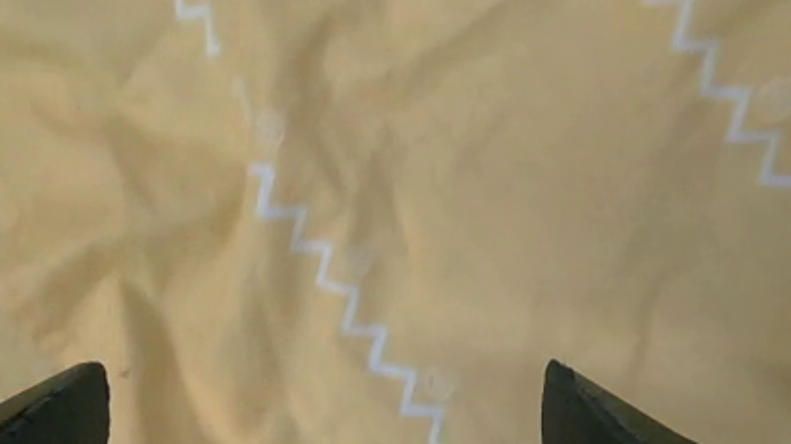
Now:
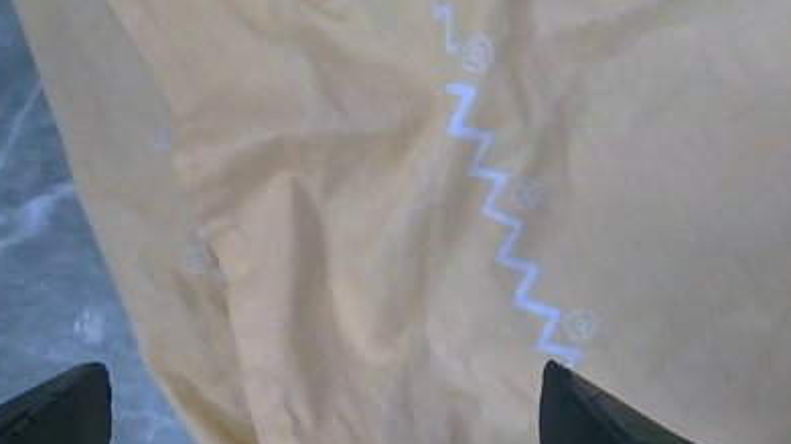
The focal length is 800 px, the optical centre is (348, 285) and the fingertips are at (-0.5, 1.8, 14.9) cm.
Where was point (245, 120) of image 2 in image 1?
[62, 228]
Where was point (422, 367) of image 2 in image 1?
out of view
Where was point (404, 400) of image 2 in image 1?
out of view
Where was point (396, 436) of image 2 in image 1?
out of view
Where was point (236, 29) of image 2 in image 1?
[39, 130]
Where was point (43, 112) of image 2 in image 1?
out of view
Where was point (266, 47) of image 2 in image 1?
[71, 145]
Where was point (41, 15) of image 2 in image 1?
out of view
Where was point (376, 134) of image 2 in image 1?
[191, 223]
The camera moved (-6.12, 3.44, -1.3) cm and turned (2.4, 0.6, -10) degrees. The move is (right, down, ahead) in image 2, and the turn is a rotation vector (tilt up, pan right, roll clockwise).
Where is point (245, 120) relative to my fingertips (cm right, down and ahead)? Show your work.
In image 1: (62, 228)
Lens distortion: small
Without the rotation = (62, 228) rotated by (-2.4, -0.6, 10) degrees = (65, 212)
Shift in x = 65 - 245 = -180 px
Pixels from centre = 65 - 348 = -283 px
Depth = (focal length * move right - pixels from centre * move ahead) / shift = (800 * (-6.12) - (-283) * (-1.3)) / (-180) = (-4896 - 367.9) / (-180) = -5263.9 / (-180) = 29.2 cm
Right of the camera = (x - centre x) * depth / focal length = (245 - 348) * 29.2 / 800 = -3.8 cm
Down from the camera = (y - centre y) * depth / focal length = (120 - 285) * 29.2 / 800 = -6.0 cm
From the fingertips = (right, down, depth) - fingertips = (-3.8, -6.0, 29.2) - (-0.5, 1.8, 14.9) = (-3.3, -7.8, 14.3) cm
Between the fingers? no
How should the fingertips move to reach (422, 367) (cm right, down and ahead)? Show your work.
In image 1: out of view, so can't triangulate
Depth ≈ 28.8 cm
Right of the camera = (x - centre x) * depth / focal length = (422 - 348) * 28.8 / 800 = 2.7 cm
Down from the camera = (y - centre y) * depth / focal length = (367 - 285) * 28.8 / 800 = 3.0 cm
From the fingertips = (right, down, depth) - fingertips = (2.7, 3.0, 28.8) - (-0.5, 1.8, 14.9) = (3.2, 1.2, 13.9) cm
Between the fingers? no
